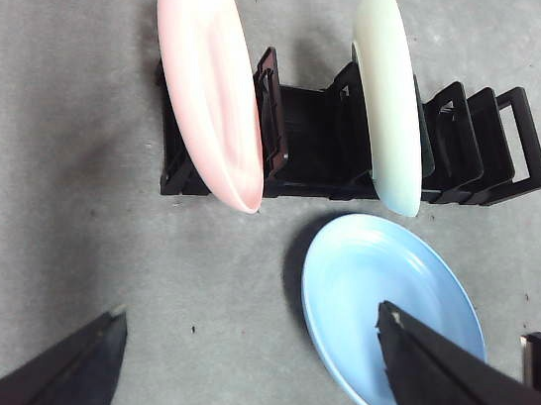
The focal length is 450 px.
Question: Before grasping the blue plate at (x=366, y=260), should you move the gripper right?
Answer: Yep

